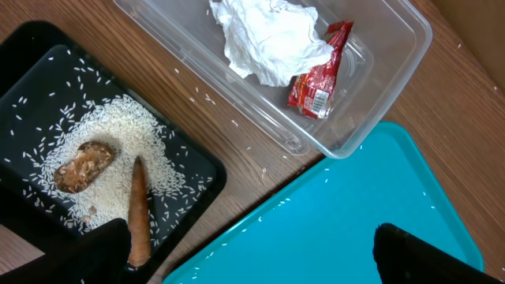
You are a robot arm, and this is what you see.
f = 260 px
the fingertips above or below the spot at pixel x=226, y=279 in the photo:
Above.
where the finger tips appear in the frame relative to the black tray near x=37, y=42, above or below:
Below.
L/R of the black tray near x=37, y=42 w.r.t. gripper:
Left.
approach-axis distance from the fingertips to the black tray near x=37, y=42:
24 centimetres.
